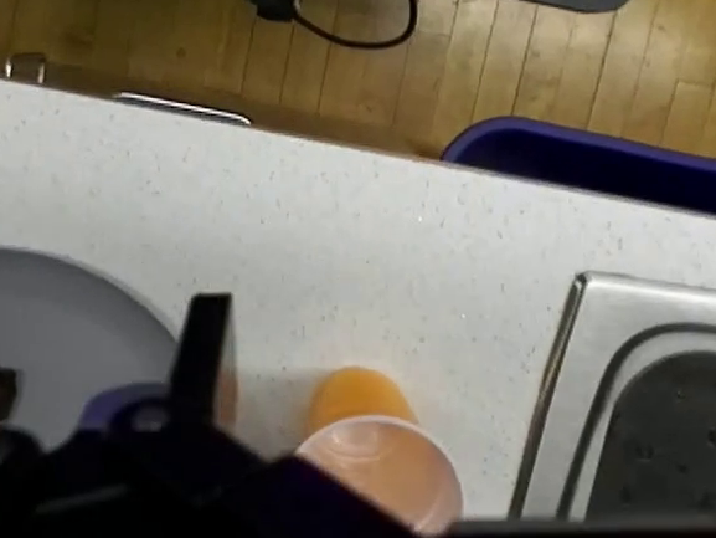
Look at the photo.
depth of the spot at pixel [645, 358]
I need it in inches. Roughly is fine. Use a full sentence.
The distance from the camera to the spot at pixel [645, 358] is 22 in.
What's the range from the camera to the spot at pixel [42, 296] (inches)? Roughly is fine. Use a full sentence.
From the lens, the spot at pixel [42, 296] is about 21 in away.
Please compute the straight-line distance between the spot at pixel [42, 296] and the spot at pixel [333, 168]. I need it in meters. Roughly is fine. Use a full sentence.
Taking depth into account, the spot at pixel [42, 296] and the spot at pixel [333, 168] are 0.19 m apart.
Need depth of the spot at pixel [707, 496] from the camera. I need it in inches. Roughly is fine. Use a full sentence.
The spot at pixel [707, 496] is at a depth of 23 in.
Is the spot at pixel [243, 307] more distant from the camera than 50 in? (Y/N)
N
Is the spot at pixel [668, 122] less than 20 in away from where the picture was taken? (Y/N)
N
